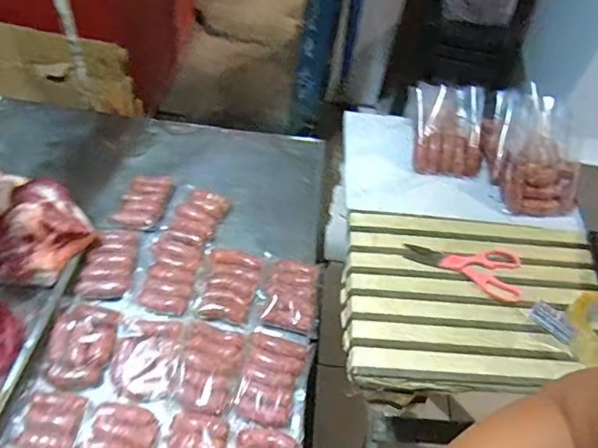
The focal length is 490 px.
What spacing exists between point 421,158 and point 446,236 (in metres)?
0.183

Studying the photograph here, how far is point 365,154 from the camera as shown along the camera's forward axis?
966 millimetres

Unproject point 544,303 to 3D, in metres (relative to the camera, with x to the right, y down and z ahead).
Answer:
(0.398, 0.129, 0.789)

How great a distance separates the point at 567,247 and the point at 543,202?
0.304ft

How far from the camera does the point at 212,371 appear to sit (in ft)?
2.300

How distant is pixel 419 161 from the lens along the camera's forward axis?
0.966 m

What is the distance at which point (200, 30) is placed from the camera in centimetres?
246.7

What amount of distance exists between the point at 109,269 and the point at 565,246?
31.30 inches

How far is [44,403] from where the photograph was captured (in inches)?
25.93

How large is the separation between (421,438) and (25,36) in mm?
1749

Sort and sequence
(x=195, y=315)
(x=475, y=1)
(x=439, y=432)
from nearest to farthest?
(x=195, y=315) → (x=439, y=432) → (x=475, y=1)

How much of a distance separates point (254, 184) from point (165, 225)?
0.212 metres

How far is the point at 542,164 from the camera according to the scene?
3.025 feet

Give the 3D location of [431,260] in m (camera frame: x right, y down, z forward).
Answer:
(0.225, 0.062, 0.827)

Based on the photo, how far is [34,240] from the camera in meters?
0.750

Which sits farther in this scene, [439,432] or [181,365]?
[439,432]

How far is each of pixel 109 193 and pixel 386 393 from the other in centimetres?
64.3

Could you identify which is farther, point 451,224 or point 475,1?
point 475,1

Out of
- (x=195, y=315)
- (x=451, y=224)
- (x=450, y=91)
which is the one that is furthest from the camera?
(x=450, y=91)

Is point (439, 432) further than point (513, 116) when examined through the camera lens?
Yes

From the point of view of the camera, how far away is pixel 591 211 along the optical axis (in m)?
0.931

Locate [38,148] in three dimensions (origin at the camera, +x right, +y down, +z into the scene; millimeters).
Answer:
(-528, -153, 987)

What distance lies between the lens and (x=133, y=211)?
2.911 feet
